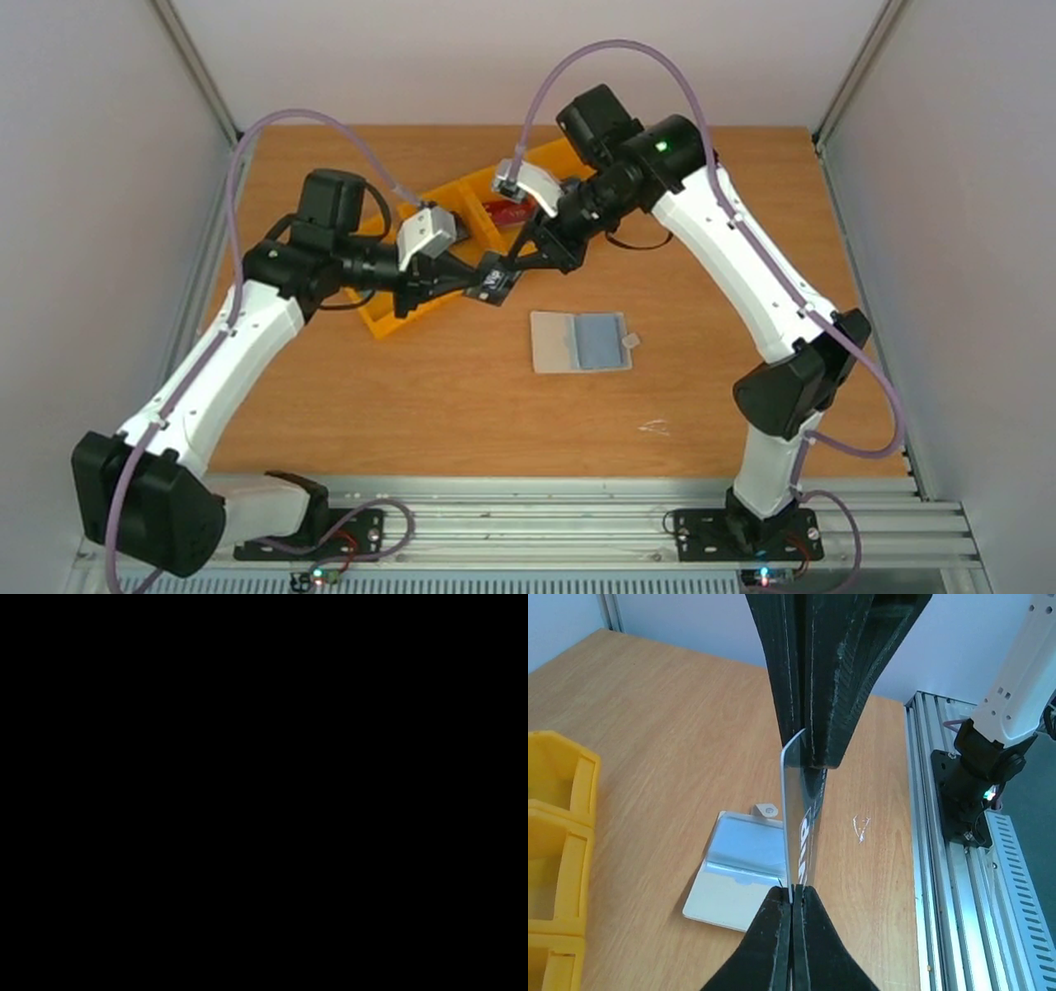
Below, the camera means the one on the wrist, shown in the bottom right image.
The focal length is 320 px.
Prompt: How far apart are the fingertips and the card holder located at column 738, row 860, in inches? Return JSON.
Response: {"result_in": 12.0}

